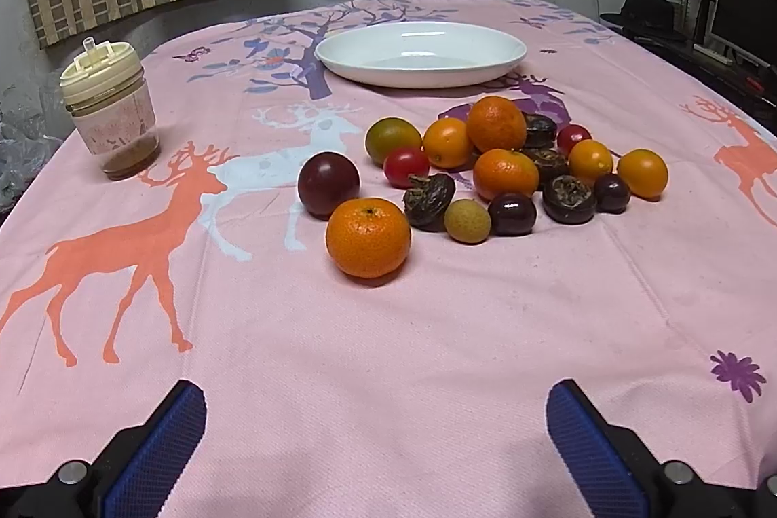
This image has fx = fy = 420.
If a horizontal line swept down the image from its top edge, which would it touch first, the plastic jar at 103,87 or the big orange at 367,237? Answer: The plastic jar.
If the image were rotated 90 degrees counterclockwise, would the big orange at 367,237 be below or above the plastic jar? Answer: Above.
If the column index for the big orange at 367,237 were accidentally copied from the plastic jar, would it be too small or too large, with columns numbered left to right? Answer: Too small.
